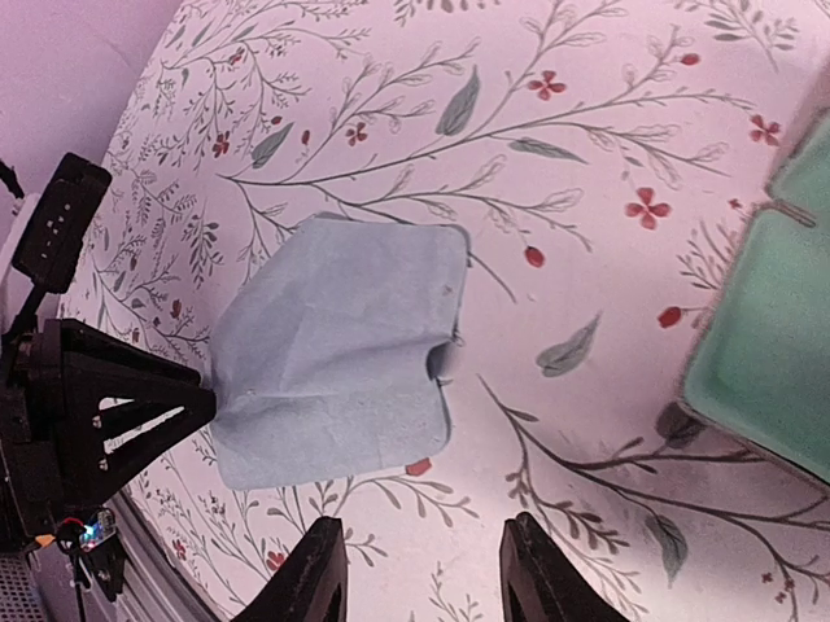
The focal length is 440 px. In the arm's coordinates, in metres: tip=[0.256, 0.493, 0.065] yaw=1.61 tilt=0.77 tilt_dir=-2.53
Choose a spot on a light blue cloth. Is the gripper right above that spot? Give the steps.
Light blue cloth: at (320, 346)
Where the gripper would land: (497, 487)
Error right in the picture ≈ -0.075 m
Error up in the picture ≈ 0.053 m
Picture right, in the arm's axes = (cos(yaw), sin(yaw)) = (cos(1.61), sin(1.61)) = (-0.039, 0.999)
Picture up, in the arm's axes = (-sin(yaw), cos(yaw)) = (-0.999, -0.039)
Move = error right * picture right + error up * picture up = -0.075 * (-0.039, 0.999) + 0.053 * (-0.999, -0.039) = (-0.050, -0.077) m
New position = tip + move = (0.256, 0.493) + (-0.050, -0.077) = (0.206, 0.416) m
Distance to move = sqrt((-0.050)^2 + (-0.077)^2) = 0.092 m
Lined up (within 0.02 m)? 0.092 >= 0.02, so no
